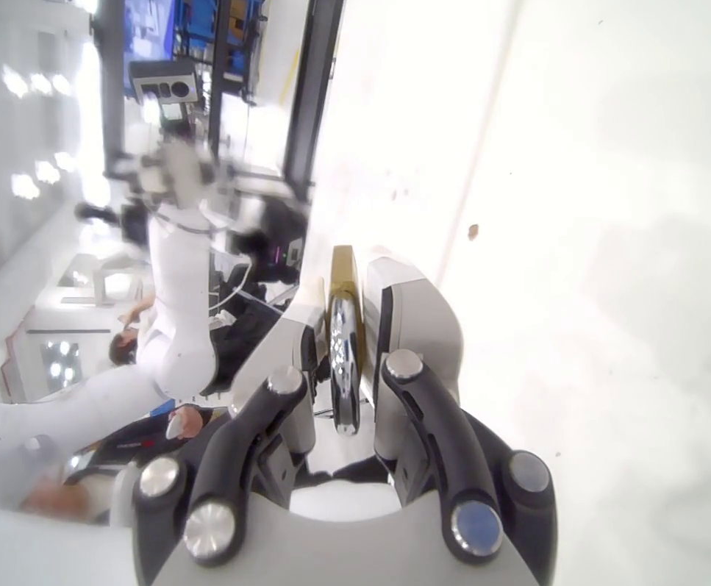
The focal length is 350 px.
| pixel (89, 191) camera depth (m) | 4.71 |
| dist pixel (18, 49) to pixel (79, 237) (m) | 2.30 |
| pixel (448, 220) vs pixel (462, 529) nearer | pixel (462, 529) |
